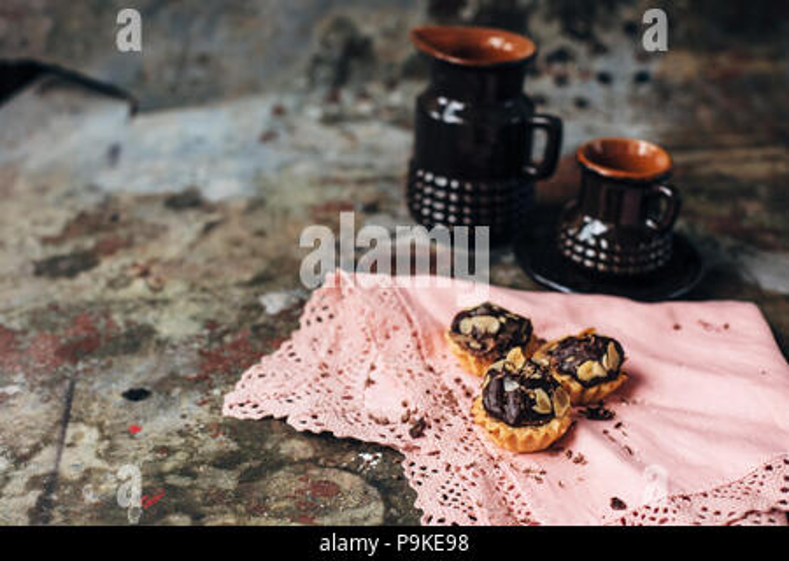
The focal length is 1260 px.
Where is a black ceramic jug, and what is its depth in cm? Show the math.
Location: (477, 132)
Opposite edges: (474, 27), (491, 244)
Size in the image = sqrt((491 - 474)**2 + (244 - 27)**2) = 218 px
True size ~ 16.0 cm
Distance from the camera = focal length * true size / size in the image = 1260 * 16.0 / 218 = 92.5 cm
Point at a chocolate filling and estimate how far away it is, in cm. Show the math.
Location: (521, 395)
Opposite edges: (484, 386), (567, 404)
Size in the image = sqrt((567 - 484)**2 + (404 - 386)**2) = 85 px
True size ~ 5.0 cm
Distance from the camera = focal length * true size / size in the image = 1260 * 5.0 / 85 = 74.1 cm
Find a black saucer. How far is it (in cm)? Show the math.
Location: (584, 281)
Opposite edges: (518, 260), (700, 279)
Size in the image = sqrt((700 - 518)**2 + (279 - 260)**2) = 183 px
True size ~ 13.0 cm
Distance from the camera = focal length * true size / size in the image = 1260 * 13.0 / 183 = 89.5 cm
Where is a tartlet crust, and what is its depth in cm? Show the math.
Location: (519, 432)
Opposite edges: (474, 421), (560, 437)
Size in the image = sqrt((560 - 474)**2 + (437 - 421)**2) = 87 px
True size ~ 5.1 cm
Distance from the camera = focal length * true size / size in the image = 1260 * 5.1 / 87 = 73.9 cm
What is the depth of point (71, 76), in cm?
125.9
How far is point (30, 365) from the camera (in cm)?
84.0
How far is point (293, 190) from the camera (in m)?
1.07
